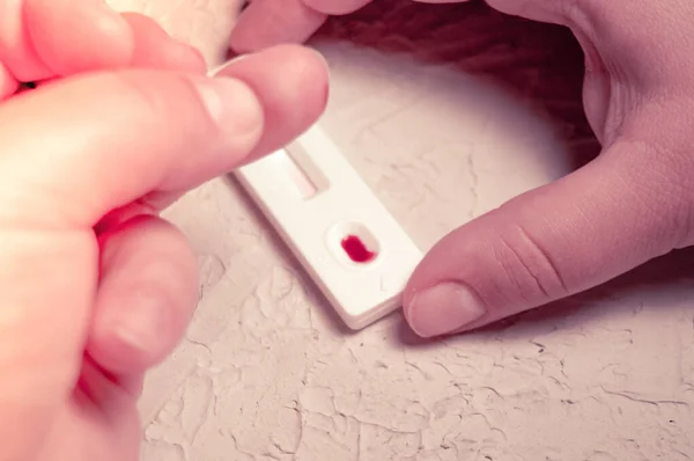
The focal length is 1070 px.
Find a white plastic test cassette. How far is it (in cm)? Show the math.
Pixel: (333, 227)
Opposite edges: (278, 151), (396, 308)
Size in the image = √((396 − 278)² + (308 − 151)²) = 196 px
Actual size ≈ 3.9 cm
Depth = focal length × actual size ÷ size in the image = 1070 × 3.9 ÷ 196 = 21.3 cm
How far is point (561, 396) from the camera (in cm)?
19.9
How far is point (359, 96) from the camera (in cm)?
23.0
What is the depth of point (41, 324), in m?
0.146
